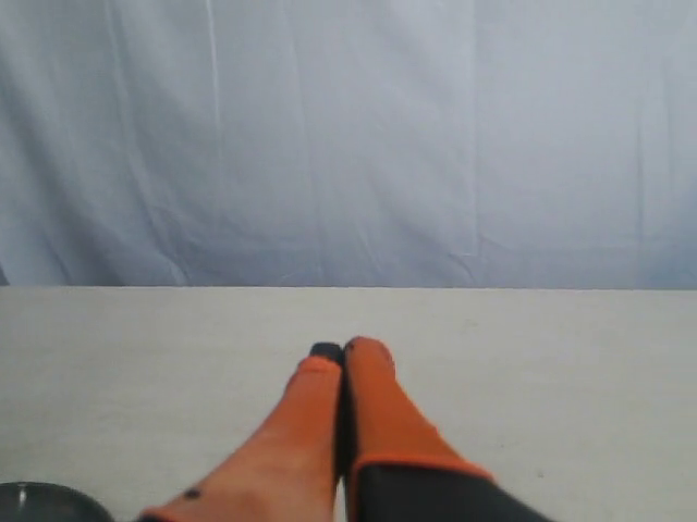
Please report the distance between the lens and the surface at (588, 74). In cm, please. Around 72.3 centimetres.
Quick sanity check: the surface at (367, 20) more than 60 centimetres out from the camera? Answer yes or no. Yes.
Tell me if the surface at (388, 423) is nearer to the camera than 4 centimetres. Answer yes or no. No.
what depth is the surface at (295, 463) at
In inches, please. Around 2.8 inches.
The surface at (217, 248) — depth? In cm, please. Around 92.7 centimetres.
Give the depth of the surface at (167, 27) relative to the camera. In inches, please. Around 31.2 inches.
